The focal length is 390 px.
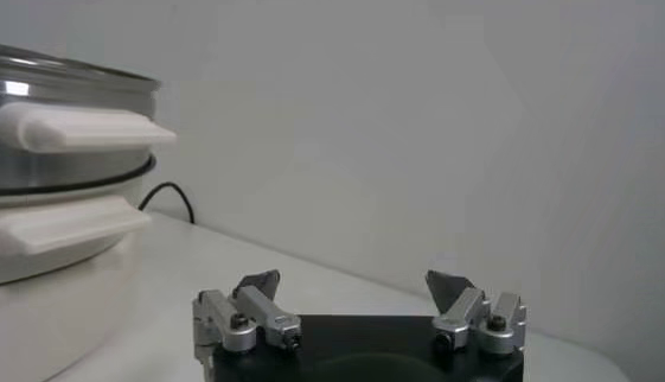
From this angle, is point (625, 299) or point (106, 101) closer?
point (106, 101)

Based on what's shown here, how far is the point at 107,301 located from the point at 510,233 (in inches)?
17.58

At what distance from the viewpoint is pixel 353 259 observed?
0.57 m

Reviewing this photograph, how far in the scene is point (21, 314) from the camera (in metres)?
0.24

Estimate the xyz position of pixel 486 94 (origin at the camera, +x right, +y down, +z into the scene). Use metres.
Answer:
(0.190, -0.119, 0.473)

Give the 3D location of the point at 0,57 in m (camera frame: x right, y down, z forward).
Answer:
(-0.167, -0.067, 0.194)

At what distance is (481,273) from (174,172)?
0.50 m

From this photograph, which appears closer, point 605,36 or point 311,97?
point 605,36

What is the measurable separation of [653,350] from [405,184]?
35.7cm

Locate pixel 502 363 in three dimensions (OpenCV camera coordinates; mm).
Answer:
(62, 63, 140)

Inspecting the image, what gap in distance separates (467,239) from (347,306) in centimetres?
18.0

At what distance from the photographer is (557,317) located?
49.1 centimetres

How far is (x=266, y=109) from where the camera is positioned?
1.888 ft

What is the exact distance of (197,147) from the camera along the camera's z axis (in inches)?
24.41

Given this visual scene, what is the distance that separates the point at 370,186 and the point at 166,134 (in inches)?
12.82

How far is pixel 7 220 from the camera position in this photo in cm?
20.7

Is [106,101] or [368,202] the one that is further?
[368,202]

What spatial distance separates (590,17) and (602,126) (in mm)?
123

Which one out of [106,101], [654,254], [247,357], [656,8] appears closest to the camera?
[247,357]

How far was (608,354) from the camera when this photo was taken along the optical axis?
1.572ft

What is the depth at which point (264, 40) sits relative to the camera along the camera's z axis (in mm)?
563

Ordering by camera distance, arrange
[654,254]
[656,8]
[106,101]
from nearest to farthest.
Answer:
[106,101] < [656,8] < [654,254]

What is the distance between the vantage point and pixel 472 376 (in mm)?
132
